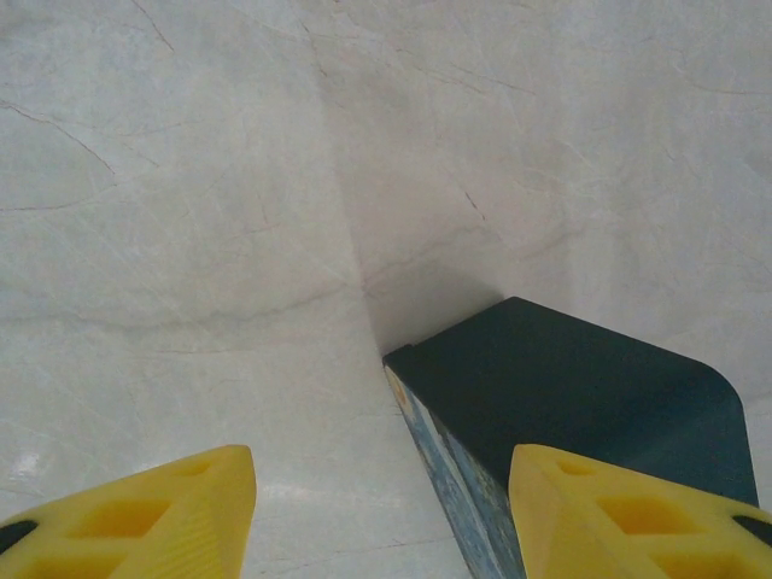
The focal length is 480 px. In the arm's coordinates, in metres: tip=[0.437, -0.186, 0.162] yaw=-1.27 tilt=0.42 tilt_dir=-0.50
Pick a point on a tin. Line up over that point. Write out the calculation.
Tin: at (579, 386)
Going straight down, the gripper lands at: (292, 319)
Offset right in the image ≈ 0.081 m
Offset up in the image ≈ -0.007 m
Image right, in the arm's axes = (cos(yaw), sin(yaw)) = (cos(-1.27), sin(-1.27)) = (0.296, -0.955)
Image up, in the arm's axes = (-sin(yaw), cos(yaw)) = (0.955, 0.296)
Move = offset right · image right + offset up · image up = 0.081 · (0.296, -0.955) + (-0.007) · (0.955, 0.296) = (0.017, -0.079) m
New position = tip + move = (0.437, -0.186) + (0.017, -0.079) = (0.454, -0.265) m
Distance to move = √(0.017² + (-0.079)²) = 0.081 m
Lined up already (within 0.02 m)? 0.081 ≥ 0.02, so no
